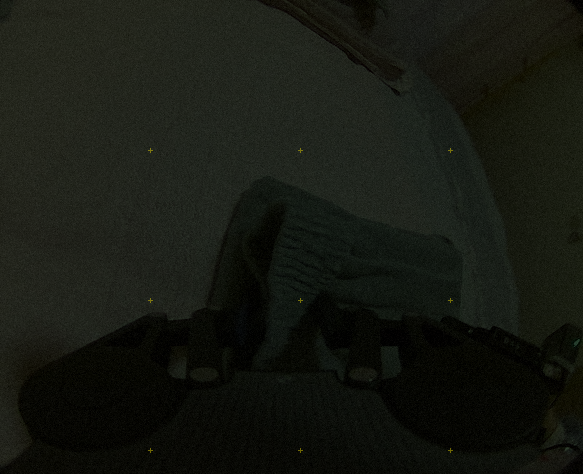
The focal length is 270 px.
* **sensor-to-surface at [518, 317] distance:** 69.6 centimetres
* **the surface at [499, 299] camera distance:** 61.1 centimetres
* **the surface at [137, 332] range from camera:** 8.3 centimetres
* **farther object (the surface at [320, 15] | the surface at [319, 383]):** the surface at [320, 15]
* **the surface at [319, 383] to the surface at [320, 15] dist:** 75.0 centimetres
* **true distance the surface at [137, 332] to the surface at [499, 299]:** 86.7 centimetres
